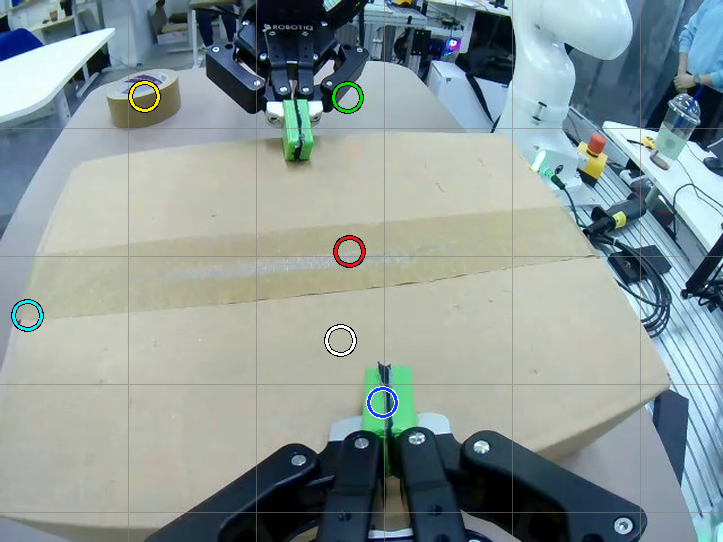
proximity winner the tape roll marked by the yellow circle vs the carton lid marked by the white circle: The carton lid.
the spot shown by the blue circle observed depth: 5.0 inches.
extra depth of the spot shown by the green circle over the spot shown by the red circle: 14.1 inches.
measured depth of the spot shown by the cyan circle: 6.5 inches.
